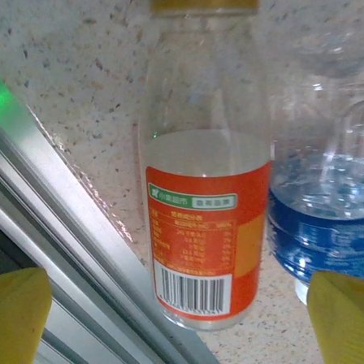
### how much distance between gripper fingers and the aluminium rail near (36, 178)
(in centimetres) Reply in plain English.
The straight-line distance between the gripper tips and the aluminium rail near (36, 178) is 12.4 centimeters.

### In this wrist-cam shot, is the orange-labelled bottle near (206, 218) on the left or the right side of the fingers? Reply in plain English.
The lateral correction needed for the orange-labelled bottle near (206, 218) is to the right.

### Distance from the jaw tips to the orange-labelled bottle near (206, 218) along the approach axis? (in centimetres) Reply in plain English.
The remaining forward travel before the fingers are even with the orange-labelled bottle near (206, 218) is 3.5 centimeters.

